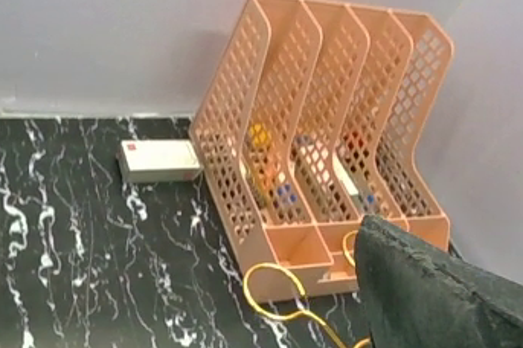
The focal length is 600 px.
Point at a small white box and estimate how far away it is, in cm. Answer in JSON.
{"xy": [148, 161], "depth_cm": 87.1}
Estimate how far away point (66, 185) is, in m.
0.836
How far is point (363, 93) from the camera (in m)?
0.950
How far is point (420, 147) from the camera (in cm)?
112.0
